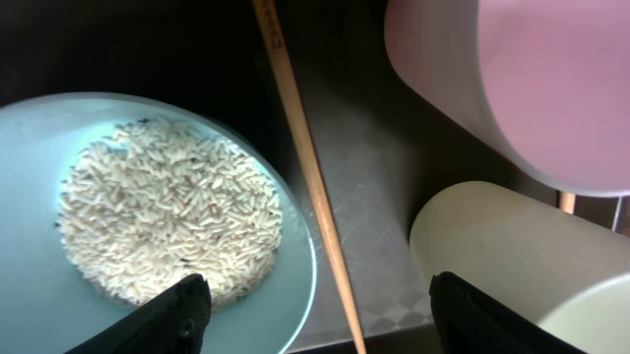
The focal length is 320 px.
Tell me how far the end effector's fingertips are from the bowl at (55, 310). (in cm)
10.9 cm

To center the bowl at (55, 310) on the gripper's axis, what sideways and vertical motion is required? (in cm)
left 10.3 cm, down 3.0 cm

